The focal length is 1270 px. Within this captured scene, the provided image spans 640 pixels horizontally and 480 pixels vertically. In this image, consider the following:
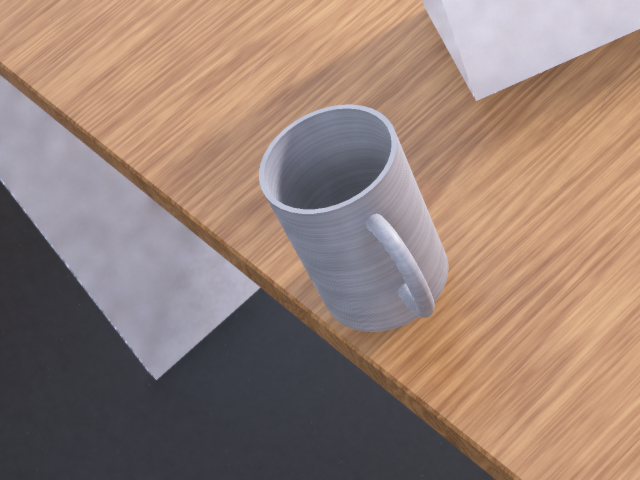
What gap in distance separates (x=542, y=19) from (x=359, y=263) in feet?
0.713

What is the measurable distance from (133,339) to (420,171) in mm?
1192

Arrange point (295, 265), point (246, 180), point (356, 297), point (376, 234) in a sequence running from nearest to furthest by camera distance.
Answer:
point (376, 234) < point (356, 297) < point (295, 265) < point (246, 180)

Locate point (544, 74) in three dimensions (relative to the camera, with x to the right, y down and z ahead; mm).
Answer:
(145, -107, 819)

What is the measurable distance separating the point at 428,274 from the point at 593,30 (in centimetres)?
20.9

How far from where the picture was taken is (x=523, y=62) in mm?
811

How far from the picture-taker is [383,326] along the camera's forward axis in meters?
0.727

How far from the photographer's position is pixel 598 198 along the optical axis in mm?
740

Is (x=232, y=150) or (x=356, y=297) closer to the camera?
(x=356, y=297)

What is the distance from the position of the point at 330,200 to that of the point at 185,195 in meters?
0.147

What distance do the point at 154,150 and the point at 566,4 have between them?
0.304 metres

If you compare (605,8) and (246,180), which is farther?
(246,180)

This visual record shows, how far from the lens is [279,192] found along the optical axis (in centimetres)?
70.7

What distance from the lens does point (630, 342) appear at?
672mm

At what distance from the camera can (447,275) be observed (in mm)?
741

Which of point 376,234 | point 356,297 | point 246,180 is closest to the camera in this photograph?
point 376,234

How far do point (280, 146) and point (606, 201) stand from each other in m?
0.193

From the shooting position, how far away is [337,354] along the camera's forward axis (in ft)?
6.264

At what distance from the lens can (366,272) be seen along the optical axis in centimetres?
69.1

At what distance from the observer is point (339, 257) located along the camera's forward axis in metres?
0.682

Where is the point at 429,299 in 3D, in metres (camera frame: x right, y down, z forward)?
(0.057, 0.031, 0.667)

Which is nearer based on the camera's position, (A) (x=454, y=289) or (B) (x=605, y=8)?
(A) (x=454, y=289)

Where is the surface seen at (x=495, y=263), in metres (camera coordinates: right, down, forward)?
(0.101, 0.014, 0.735)
